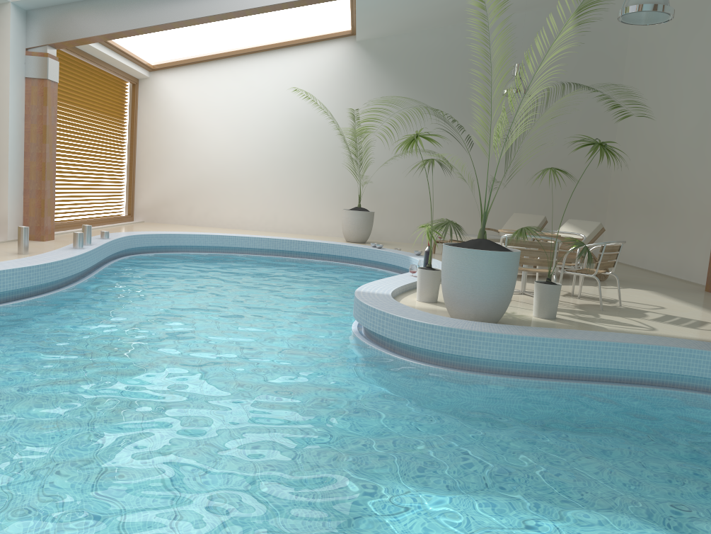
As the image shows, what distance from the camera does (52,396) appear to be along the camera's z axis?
359 centimetres

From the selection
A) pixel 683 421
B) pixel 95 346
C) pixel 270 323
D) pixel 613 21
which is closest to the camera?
pixel 683 421

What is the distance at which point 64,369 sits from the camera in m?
4.08

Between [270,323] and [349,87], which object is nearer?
[270,323]

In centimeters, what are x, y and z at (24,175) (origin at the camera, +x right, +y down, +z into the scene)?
(-453, -125, 860)

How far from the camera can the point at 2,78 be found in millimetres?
8081

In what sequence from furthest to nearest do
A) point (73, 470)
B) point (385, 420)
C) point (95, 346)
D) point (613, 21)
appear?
1. point (613, 21)
2. point (95, 346)
3. point (385, 420)
4. point (73, 470)

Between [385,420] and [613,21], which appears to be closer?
[385,420]

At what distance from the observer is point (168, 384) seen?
395 centimetres

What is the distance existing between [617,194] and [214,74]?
29.0ft

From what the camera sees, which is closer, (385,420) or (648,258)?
(385,420)

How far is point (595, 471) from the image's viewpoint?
3144 mm

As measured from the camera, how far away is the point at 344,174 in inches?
532

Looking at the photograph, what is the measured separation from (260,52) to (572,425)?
1138cm

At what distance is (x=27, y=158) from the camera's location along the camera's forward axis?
28.1 feet

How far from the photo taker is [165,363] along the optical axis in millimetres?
4379

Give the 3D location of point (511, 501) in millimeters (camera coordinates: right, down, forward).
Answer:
(687, 1030, 2755)

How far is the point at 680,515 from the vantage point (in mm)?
2745

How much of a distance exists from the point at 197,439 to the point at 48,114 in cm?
701

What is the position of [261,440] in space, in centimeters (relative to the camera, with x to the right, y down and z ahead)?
(-48, 88, 320)

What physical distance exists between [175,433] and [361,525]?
1215 mm

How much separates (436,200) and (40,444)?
1133cm

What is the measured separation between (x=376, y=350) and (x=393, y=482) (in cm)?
238
